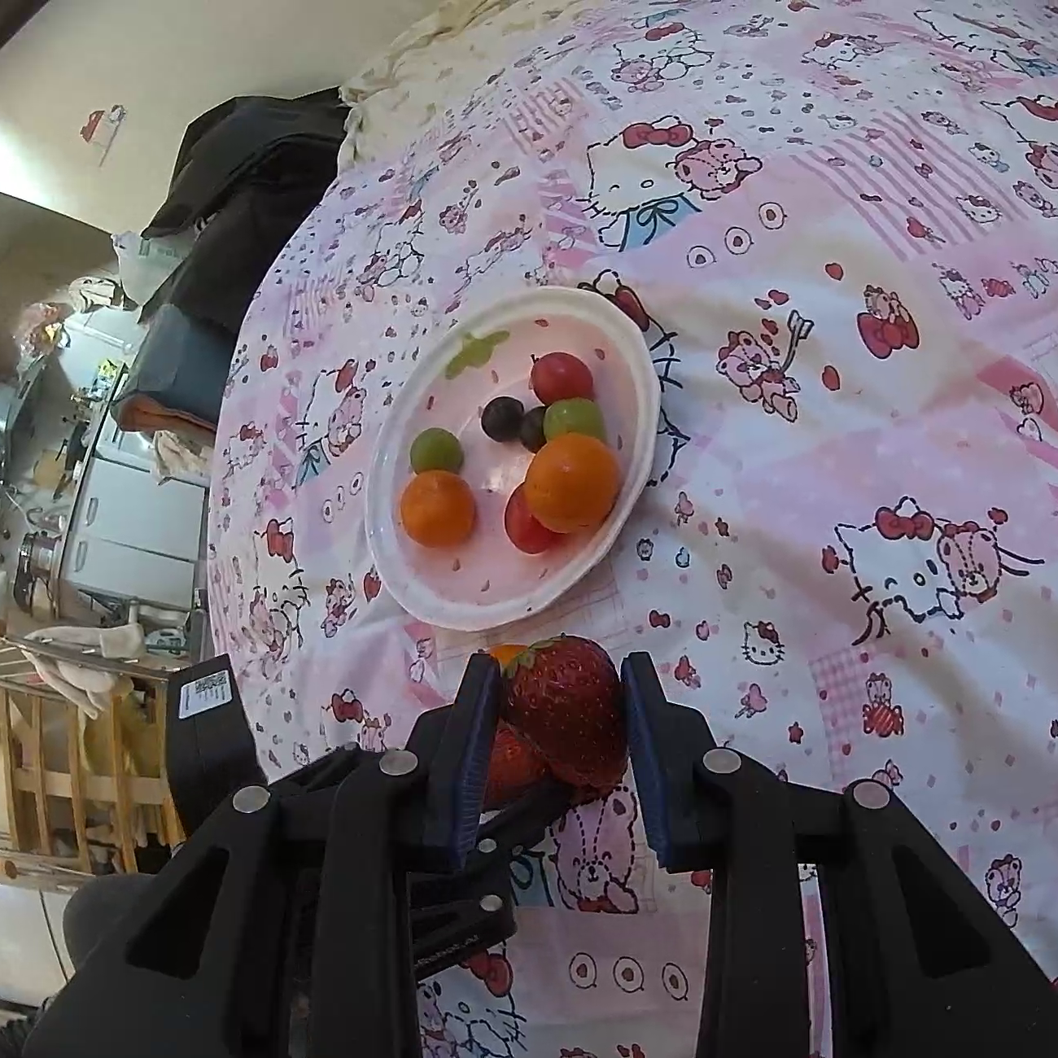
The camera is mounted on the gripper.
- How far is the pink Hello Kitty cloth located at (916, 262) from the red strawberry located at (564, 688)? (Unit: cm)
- About 21 cm
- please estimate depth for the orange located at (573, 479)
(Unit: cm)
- About 20 cm
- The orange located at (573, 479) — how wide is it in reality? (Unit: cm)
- About 4 cm
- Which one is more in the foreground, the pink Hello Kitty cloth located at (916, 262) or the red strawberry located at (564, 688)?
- The red strawberry
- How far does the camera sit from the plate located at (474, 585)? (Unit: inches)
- About 10 in
